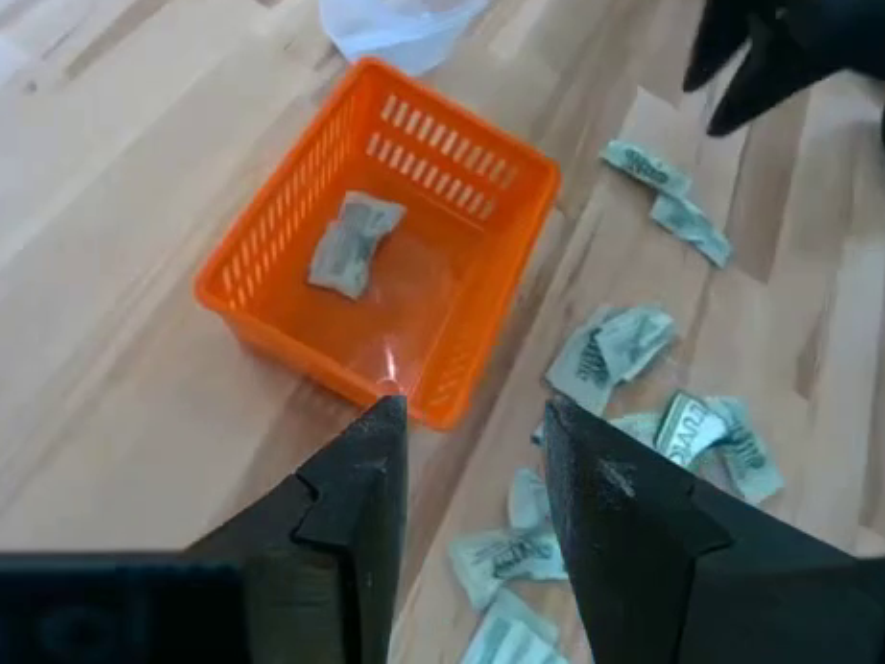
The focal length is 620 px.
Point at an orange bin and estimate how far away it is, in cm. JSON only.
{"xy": [394, 144], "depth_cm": 32.4}
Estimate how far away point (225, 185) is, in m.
0.309
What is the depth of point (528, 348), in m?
0.324
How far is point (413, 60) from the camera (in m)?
0.358
